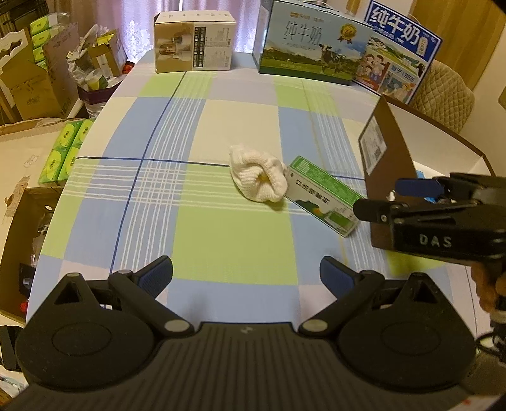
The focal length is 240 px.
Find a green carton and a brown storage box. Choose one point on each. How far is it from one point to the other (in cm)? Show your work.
Green carton: pixel (323, 196), depth ~ 28.2 cm
Brown storage box: pixel (389, 158), depth ~ 29.5 cm
Gap in the image plane ~ 12.6 cm
Depth gap = 29.5 - 28.2 = 1.3 cm
Distance = sqrt(gap in the image plane**2 + depth gap**2) = sqrt(12.6**2 + 1.3**2) = 12.7 cm
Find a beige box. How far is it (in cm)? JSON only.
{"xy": [194, 43], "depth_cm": 42.9}
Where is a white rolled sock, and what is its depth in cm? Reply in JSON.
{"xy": [258, 177], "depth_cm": 29.0}
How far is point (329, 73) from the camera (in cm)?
53.7
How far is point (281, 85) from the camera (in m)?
0.50
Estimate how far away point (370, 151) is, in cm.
36.5
